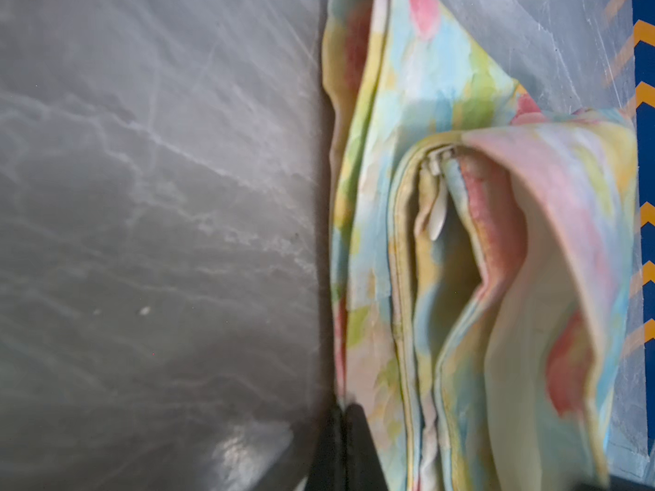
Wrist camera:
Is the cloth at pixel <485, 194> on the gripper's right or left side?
right

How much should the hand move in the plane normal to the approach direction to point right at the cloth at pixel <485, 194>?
right: 4.2 cm, up: 5.9 cm

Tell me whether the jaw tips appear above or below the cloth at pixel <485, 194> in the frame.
below

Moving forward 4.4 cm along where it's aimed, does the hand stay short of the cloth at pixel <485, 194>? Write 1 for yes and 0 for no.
0

